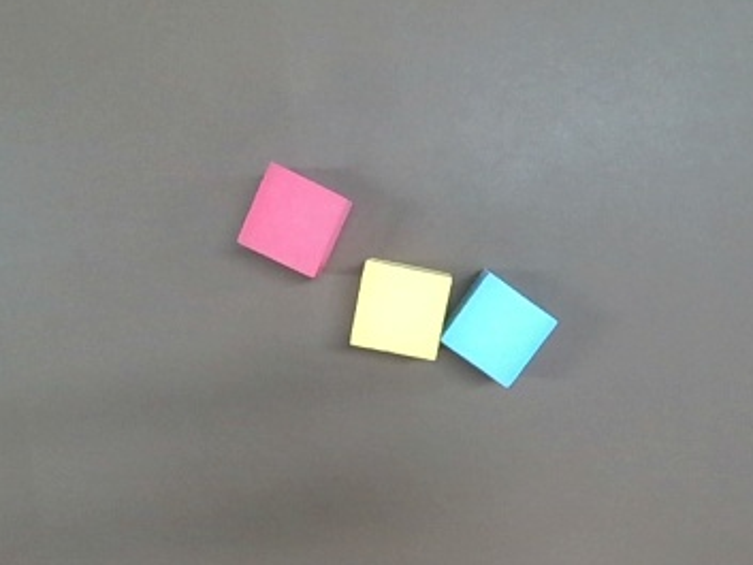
The width of the blue cube at pixel column 500, row 329 is 62 mm.
From the look of it, the red-pink block at pixel column 295, row 216 is 566 mm from the camera.
From the viewpoint of this photo, the blue cube at pixel column 500, row 329 is 583 mm away.
The estimated width of the red-pink block at pixel column 295, row 216 is 61 mm.
Measured point to point, the blue cube at pixel column 500, row 329 and the red-pink block at pixel column 295, row 216 are 162 mm apart.
